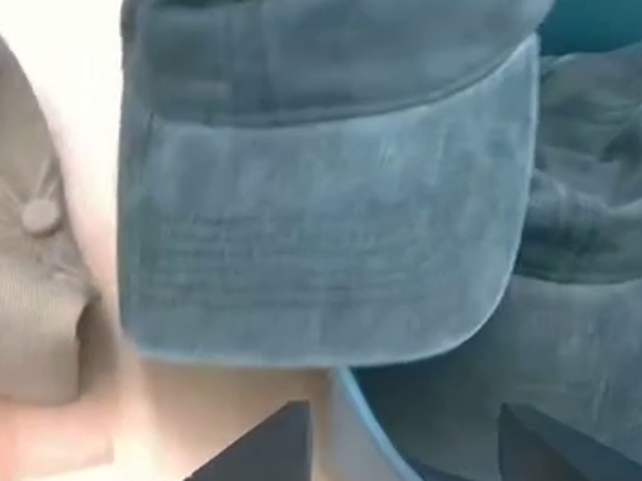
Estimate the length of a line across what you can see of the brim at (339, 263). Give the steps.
True span ~ 6.4 cm
Endpoints: (321, 122), (352, 364)
Apparent span = sqrt((352 - 321)**2 + (364 - 122)**2) = 244 px
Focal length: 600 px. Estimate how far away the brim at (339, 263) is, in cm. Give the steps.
Distance = focal length * true span / apparent span = 600 * 6.4 / 244 = 15.7 cm
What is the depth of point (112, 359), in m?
0.234
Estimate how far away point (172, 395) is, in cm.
23.3
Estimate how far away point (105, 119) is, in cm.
28.1
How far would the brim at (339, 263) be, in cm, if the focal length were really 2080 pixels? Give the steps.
Distance = focal length * true span / apparent span = 2080 * 6.4 / 244 = 54.6 cm
